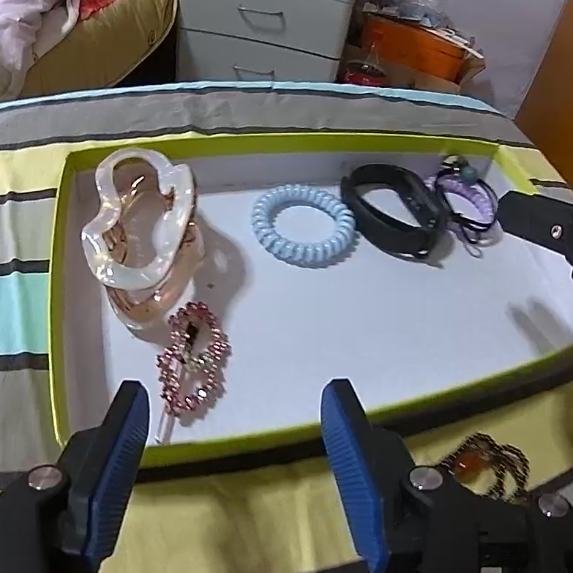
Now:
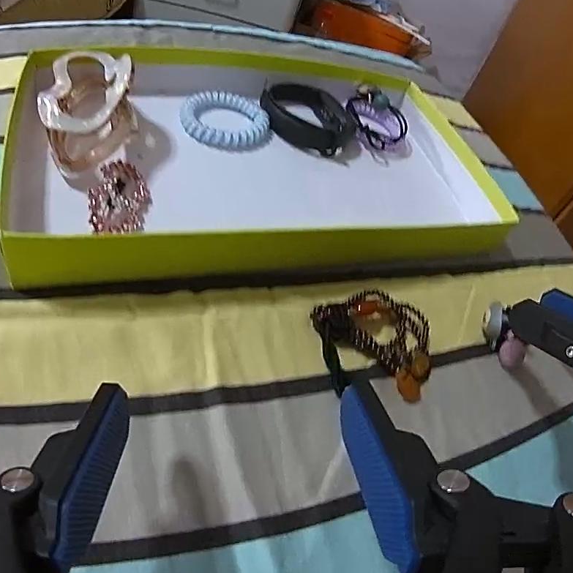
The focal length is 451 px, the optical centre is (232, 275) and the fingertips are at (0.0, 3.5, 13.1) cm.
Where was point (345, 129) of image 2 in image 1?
[438, 222]
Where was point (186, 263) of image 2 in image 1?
[274, 434]
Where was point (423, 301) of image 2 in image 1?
[523, 433]
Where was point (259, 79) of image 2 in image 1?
[336, 162]
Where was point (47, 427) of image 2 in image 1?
out of view
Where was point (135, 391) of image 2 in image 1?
out of view
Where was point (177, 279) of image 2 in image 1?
[265, 452]
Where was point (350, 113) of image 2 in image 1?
[439, 196]
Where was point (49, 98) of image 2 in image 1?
[96, 237]
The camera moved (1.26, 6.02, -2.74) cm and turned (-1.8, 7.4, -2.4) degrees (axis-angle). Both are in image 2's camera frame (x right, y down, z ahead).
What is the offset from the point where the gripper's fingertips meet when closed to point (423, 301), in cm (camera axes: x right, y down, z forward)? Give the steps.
Match in image 1: (523, 433)
Lens distortion: too large to triangulate
Depth by eye ≈ 22.0 cm
Right of the camera ≈ 9.9 cm
Down from the camera ≈ 1.3 cm
From the fingertips = (right, down, depth) - fingertips = (9.9, 1.3, 22.0) - (0.0, 3.5, 13.1) = (9.9, -2.2, 8.9) cm
Between the fingers? no
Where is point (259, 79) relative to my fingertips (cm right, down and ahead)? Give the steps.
Match in image 1: (336, 162)
Lens distortion: too large to triangulate
Depth by eye ≈ 28.4 cm
Right of the camera ≈ 1.8 cm
Down from the camera ≈ -13.2 cm
From the fingertips = (right, down, depth) - fingertips = (1.8, -13.2, 28.4) - (0.0, 3.5, 13.1) = (1.8, -16.7, 15.3) cm
Between the fingers? no
